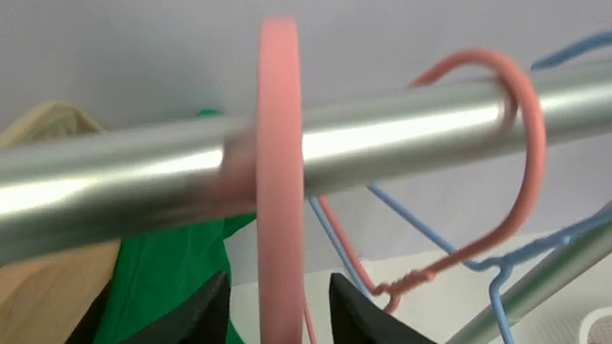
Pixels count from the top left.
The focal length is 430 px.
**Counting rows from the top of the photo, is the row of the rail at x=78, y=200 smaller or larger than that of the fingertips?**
smaller

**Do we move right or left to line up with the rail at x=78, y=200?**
left

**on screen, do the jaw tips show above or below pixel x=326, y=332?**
above

